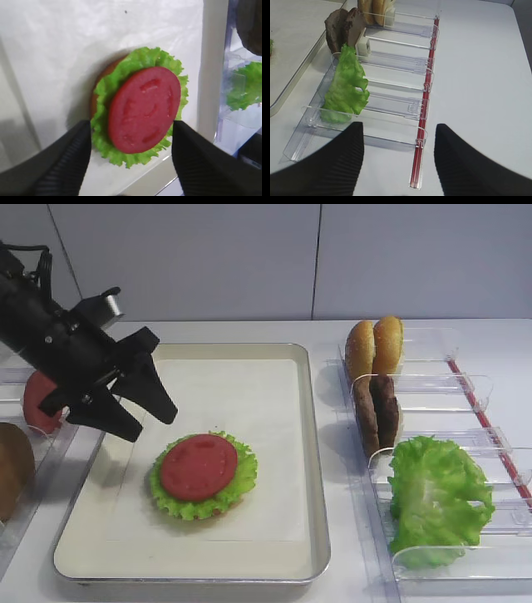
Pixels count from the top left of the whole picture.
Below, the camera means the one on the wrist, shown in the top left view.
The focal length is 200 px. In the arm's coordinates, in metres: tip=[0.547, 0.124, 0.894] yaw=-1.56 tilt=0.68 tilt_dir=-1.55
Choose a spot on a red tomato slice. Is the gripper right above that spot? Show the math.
Red tomato slice: at (143, 107)
Where the gripper would land: (95, 108)
Gap right in the image ≈ 0.041 m
Gap up in the image ≈ -0.008 m
Image right, in the arm's axes = (cos(yaw), sin(yaw)) = (cos(-1.56), sin(-1.56)) = (0.011, -1.000)
Image up, in the arm's axes = (-sin(yaw), cos(yaw)) = (1.000, 0.011)
Move = gap right × image right + gap up × image up = 0.041 × (0.011, -1.000) + (-0.008) × (1.000, 0.011) = (-0.008, -0.041) m
Target = tip + move = (0.547, 0.124) + (-0.008, -0.041) = (0.539, 0.083) m
Distance to move = √((-0.008)² + (-0.041)²) = 0.042 m
Lined up (within 0.02 m)? 0.042 ≥ 0.02, so no
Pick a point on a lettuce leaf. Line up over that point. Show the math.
Lettuce leaf: at (108, 135)
Where the gripper would land: (95, 108)
Gap right in the image ≈ 0.010 m
Gap up in the image ≈ -0.027 m
Image right, in the arm's axes = (cos(yaw), sin(yaw)) = (cos(-1.56), sin(-1.56)) = (0.011, -1.000)
Image up, in the arm's axes = (-sin(yaw), cos(yaw)) = (1.000, 0.011)
Move = gap right × image right + gap up × image up = 0.010 × (0.011, -1.000) + (-0.027) × (1.000, 0.011) = (-0.027, -0.010) m
Target = tip + move = (0.547, 0.124) + (-0.027, -0.010) = (0.520, 0.114) m
Distance to move = √((-0.027)² + (-0.010)²) = 0.029 m
Already lined up (within 0.02 m)? 0.029 ≥ 0.02, so no
